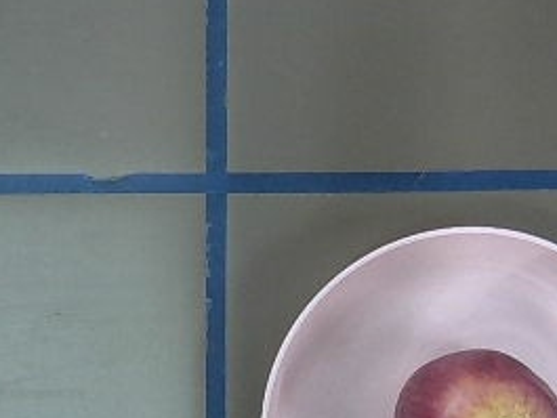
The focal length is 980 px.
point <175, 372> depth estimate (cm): 48.5
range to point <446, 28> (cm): 48.7
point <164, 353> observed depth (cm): 48.4
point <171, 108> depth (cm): 47.9
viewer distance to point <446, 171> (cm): 49.1
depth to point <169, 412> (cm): 48.6
